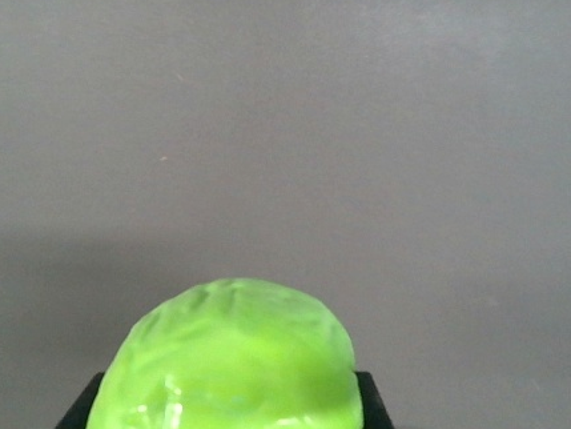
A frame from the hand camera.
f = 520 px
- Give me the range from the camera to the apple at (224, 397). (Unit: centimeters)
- 11.9 cm.
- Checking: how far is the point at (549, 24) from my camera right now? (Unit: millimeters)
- 393 mm.
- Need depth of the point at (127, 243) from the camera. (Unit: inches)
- 16.3 in.
